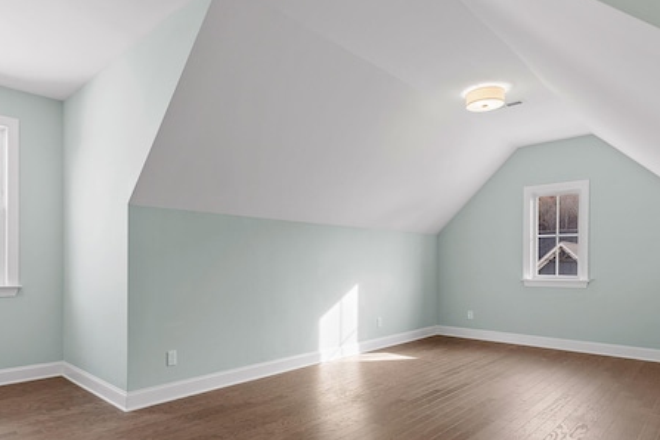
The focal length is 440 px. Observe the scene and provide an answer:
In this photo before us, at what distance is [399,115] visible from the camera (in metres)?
4.33

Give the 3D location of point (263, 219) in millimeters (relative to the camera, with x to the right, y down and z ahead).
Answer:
(-663, -1, 4320)

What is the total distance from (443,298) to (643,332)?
7.88ft

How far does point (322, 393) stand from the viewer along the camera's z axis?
3.71 metres

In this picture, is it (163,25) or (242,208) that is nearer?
(163,25)

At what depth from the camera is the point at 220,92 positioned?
306cm

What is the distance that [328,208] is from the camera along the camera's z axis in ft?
16.1

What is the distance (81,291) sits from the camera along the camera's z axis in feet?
12.4

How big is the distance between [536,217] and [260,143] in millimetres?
4322

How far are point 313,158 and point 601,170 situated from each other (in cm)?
376

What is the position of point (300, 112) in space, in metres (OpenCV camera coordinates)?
(-0.25, -0.84, 3.60)

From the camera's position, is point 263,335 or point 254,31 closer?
point 254,31

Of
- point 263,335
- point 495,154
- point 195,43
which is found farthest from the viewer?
point 495,154

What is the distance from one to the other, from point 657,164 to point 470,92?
1617mm

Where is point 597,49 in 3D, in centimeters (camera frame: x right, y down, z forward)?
(93, -60, 174)

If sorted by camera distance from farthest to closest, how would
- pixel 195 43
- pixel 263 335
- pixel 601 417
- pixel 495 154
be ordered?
pixel 495 154
pixel 263 335
pixel 601 417
pixel 195 43

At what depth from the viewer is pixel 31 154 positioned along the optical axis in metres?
4.00

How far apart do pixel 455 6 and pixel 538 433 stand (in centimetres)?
273

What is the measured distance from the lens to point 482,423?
3148mm

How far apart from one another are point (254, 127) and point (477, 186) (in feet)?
13.6

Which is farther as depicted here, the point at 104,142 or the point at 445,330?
the point at 445,330

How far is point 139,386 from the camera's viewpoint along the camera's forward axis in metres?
3.18

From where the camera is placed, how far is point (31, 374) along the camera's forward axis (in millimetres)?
3781
